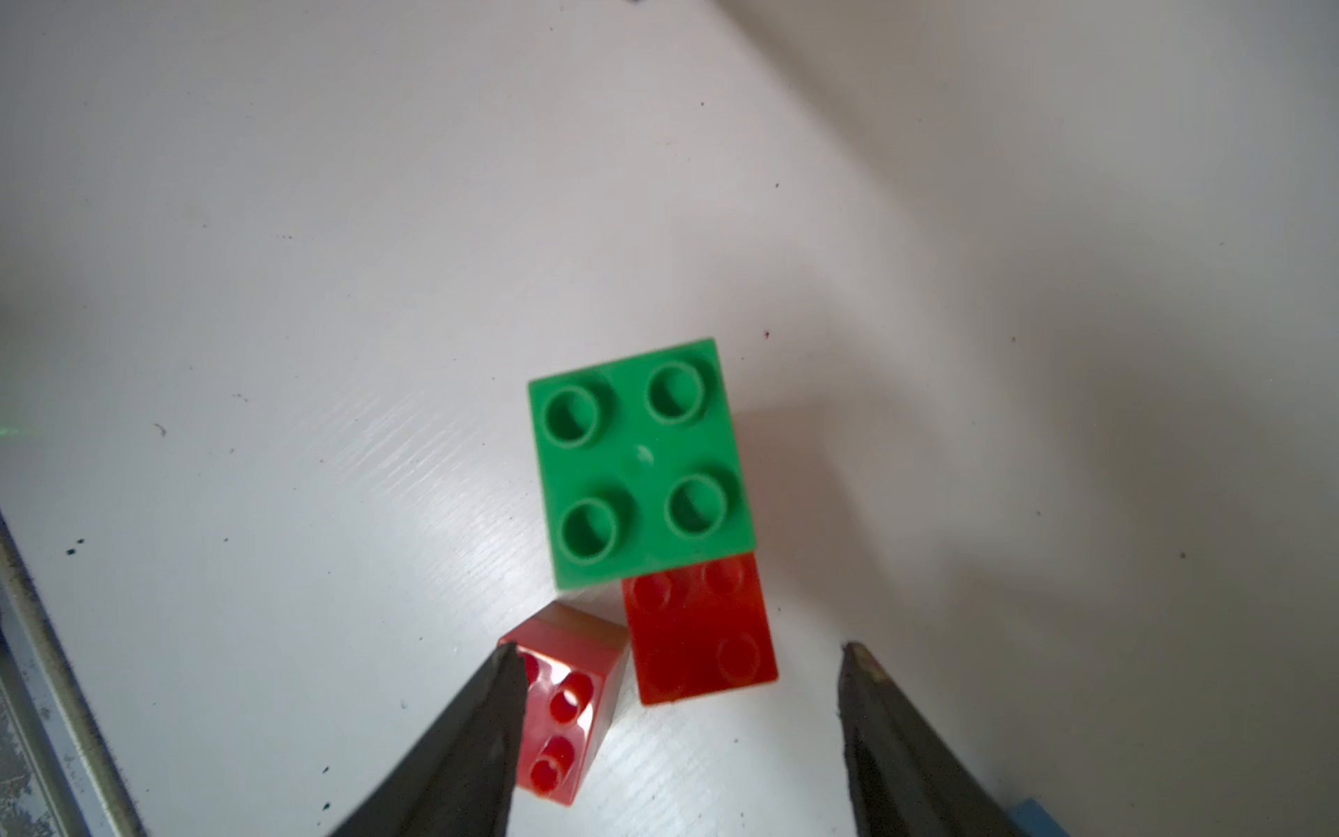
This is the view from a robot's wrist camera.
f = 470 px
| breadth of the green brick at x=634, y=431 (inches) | 1.3 |
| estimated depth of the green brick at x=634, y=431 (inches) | 3.0 |
